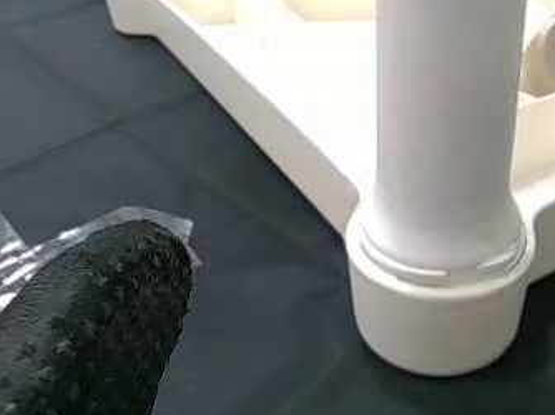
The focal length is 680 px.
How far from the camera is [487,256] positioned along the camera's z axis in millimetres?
173

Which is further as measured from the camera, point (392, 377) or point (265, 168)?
point (265, 168)

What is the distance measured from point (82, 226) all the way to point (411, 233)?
0.154m

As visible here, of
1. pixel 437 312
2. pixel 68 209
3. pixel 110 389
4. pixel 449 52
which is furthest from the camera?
pixel 68 209

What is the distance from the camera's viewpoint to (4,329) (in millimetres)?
70

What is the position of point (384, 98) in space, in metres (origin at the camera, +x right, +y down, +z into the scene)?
(0.026, -0.026, 0.158)

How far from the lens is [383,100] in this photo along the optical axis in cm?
15.9

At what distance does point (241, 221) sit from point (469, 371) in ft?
0.356

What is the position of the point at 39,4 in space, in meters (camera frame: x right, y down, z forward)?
(-0.171, -0.147, 0.500)

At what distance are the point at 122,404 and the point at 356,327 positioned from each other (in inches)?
5.71

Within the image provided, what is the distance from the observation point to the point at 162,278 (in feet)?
0.306

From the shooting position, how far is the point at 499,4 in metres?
0.137

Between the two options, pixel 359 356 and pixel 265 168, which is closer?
pixel 359 356

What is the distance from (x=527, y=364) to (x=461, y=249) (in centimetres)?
5.2

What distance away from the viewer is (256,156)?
0.307 meters

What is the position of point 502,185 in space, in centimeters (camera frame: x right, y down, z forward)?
(5.7, -0.5, 16.6)

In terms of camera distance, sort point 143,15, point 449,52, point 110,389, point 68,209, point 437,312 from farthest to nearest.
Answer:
point 143,15
point 68,209
point 437,312
point 449,52
point 110,389

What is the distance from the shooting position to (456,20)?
0.138 meters

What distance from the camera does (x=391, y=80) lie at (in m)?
0.153

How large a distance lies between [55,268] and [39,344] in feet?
0.048

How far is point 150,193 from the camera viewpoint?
0.293 m

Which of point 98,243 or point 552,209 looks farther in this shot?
point 552,209

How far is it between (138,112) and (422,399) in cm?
22.2
